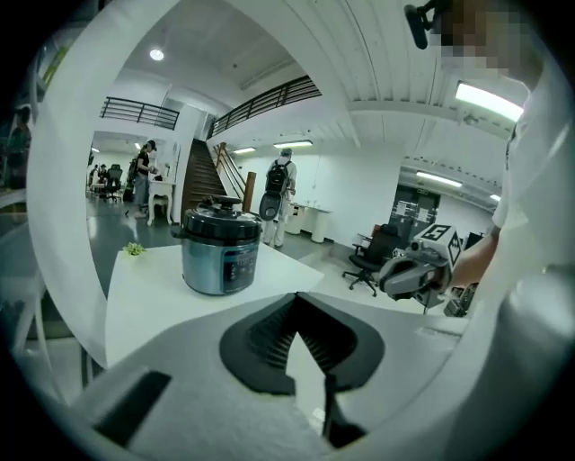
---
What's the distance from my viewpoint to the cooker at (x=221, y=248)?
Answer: Around 31 cm.
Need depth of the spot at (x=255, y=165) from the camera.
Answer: The camera is 469 cm from the spot at (x=255, y=165).
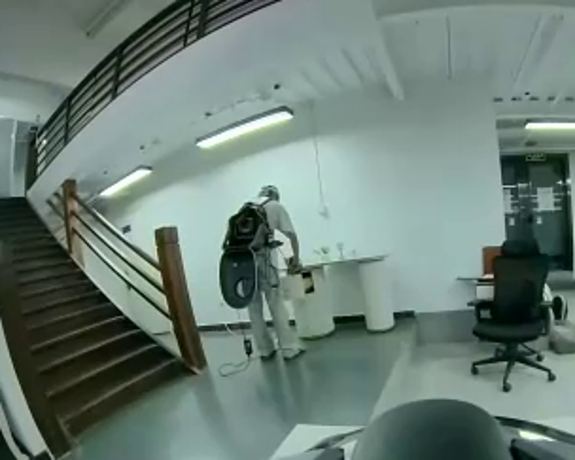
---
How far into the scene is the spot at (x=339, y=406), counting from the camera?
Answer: Around 139 cm.
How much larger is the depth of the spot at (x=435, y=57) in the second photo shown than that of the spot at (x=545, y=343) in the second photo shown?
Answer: 71 cm more distance.
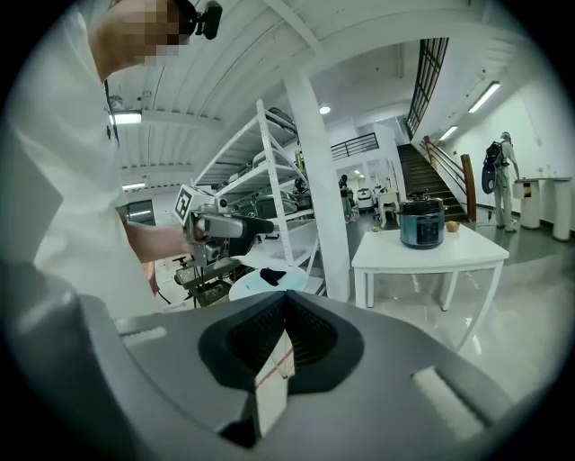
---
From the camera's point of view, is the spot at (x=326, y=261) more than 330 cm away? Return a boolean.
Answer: False
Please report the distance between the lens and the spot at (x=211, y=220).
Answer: Estimated at 20 cm.
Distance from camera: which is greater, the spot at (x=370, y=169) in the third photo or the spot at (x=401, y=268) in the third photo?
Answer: The spot at (x=370, y=169) in the third photo sits farther back.
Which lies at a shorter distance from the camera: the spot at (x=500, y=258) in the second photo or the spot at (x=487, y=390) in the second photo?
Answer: The spot at (x=487, y=390) in the second photo is closer to the camera.
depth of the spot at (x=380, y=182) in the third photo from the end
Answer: Close to 257 cm.
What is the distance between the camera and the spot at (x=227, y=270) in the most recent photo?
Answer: Roughly 136 cm from the viewpoint.
